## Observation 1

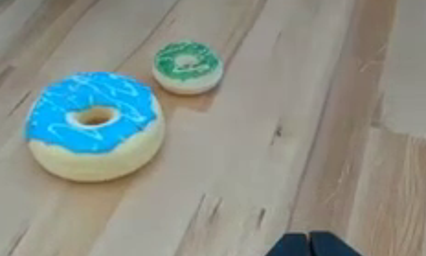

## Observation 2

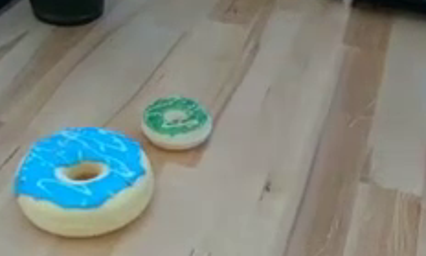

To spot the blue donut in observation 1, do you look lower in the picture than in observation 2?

no

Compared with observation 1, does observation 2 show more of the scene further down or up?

up

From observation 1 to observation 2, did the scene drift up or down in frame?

down

